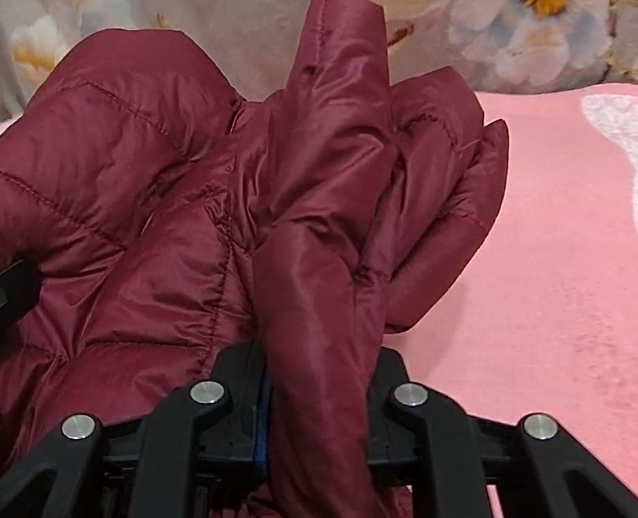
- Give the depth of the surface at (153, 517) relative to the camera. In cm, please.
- About 5.1 cm.
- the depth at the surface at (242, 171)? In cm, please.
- Depth: 14.7 cm.
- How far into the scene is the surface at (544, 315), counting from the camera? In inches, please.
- Somewhere near 10.4 in.
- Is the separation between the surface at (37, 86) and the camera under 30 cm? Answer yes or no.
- no
